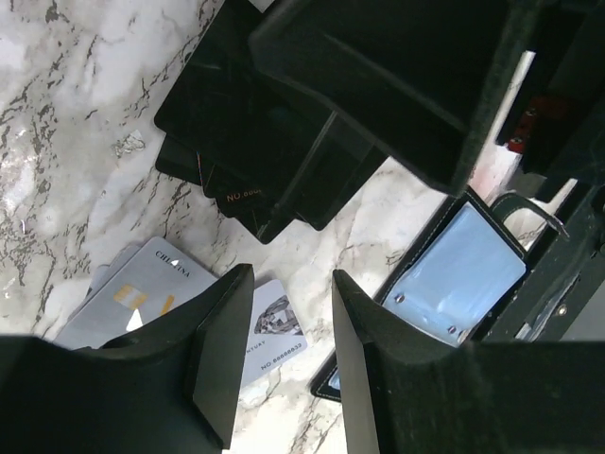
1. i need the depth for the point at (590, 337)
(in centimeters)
41.3 centimeters
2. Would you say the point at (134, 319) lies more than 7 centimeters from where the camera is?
yes
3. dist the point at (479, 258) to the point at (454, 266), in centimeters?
2.0 centimeters
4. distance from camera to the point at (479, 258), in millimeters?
239 millimeters
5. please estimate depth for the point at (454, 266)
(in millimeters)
233 millimeters
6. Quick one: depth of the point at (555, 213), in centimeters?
28.8 centimeters
